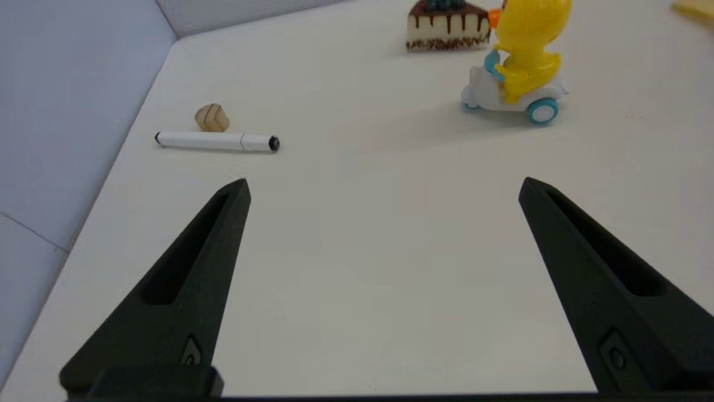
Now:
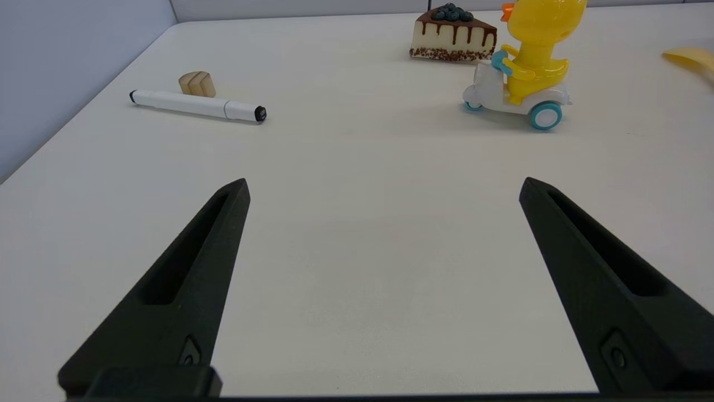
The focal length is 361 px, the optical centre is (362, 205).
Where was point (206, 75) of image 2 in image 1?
[218, 107]
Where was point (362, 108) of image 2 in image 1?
[366, 120]
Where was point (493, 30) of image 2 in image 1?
[486, 15]
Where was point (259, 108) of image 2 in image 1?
[272, 139]
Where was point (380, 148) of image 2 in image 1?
[387, 165]
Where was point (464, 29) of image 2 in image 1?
[457, 17]
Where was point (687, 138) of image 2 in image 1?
[688, 114]
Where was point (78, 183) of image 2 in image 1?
[132, 236]
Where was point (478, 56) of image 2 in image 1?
[475, 41]
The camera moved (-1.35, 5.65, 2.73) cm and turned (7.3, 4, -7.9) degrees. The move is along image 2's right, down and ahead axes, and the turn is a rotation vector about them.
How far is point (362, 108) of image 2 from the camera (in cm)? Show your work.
Match in image 1: (366, 120)
Lens distortion: small
With the camera's turn undone = (366, 120) rotated by (-7.3, -4, 7.9) degrees = (349, 167)
Parallax in y = 167 - 108 = 59 px
Pixels from centre = 167 - 205 = -38 px
Depth = (focal length * move down - pixels from centre * move ahead) / parallax = (361 * 5.65 - (-38) * 2.73) / 59 = (2039.65 - (-103.74)) / 59 = 2143.39 / 59 = 36.3 cm
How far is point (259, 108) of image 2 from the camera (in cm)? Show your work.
Match in image 1: (272, 139)
Lens distortion: small
With the camera's turn undone = (272, 139) rotated by (-7.3, -4, 7.9) degrees = (253, 171)
Parallax in y = 171 - 108 = 63 px
Pixels from centre = 171 - 205 = -34 px
Depth = (focal length * move down - pixels from centre * move ahead) / parallax = (361 * 5.65 - (-34) * 2.73) / 63 = (2039.65 - (-92.82)) / 63 = 2132.47 / 63 = 33.8 cm
